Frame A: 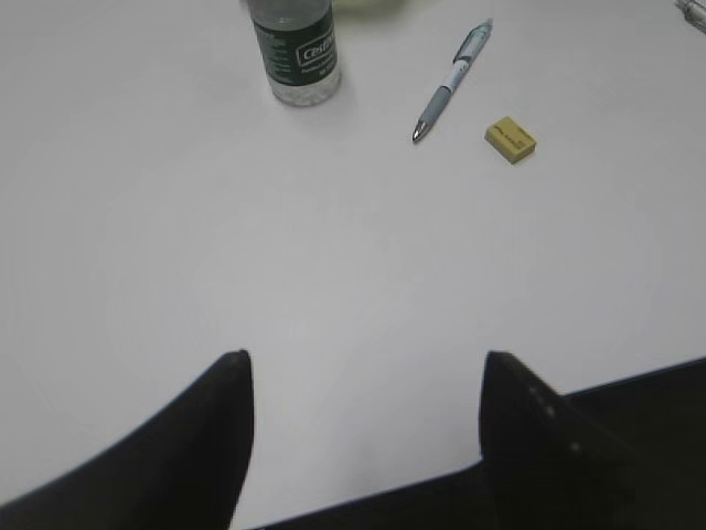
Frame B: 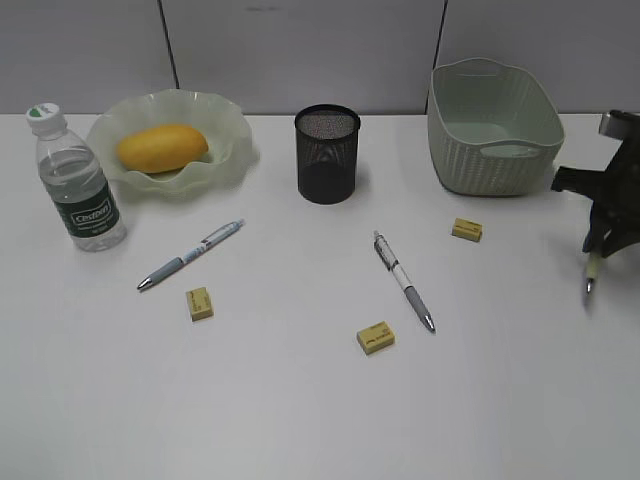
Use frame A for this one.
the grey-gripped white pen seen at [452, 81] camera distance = 43 cm
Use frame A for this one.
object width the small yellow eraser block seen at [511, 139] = 3 cm
